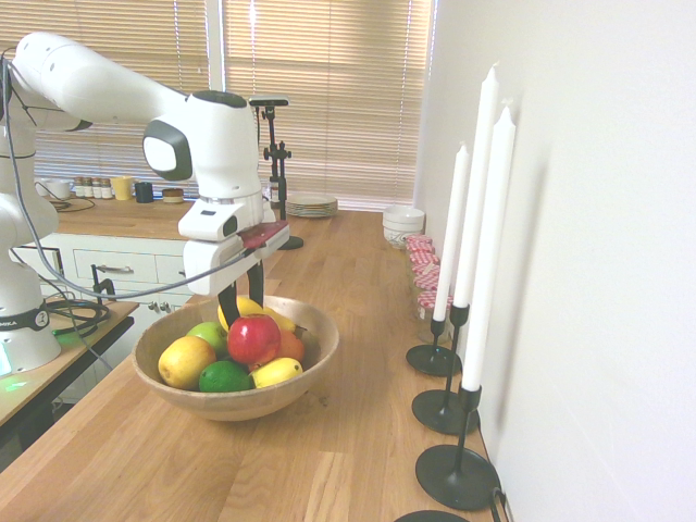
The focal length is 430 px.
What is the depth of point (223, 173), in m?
0.562
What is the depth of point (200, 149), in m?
0.553
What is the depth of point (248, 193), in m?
0.584
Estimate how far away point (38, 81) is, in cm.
66.7
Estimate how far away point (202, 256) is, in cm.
55.4
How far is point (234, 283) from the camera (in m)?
0.636
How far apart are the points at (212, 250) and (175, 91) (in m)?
0.336
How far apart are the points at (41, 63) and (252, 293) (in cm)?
47.9
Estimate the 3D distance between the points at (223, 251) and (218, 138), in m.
0.151
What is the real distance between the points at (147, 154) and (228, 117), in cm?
15.2
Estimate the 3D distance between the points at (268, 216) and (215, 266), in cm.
14.4
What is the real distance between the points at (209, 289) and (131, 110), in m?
0.365
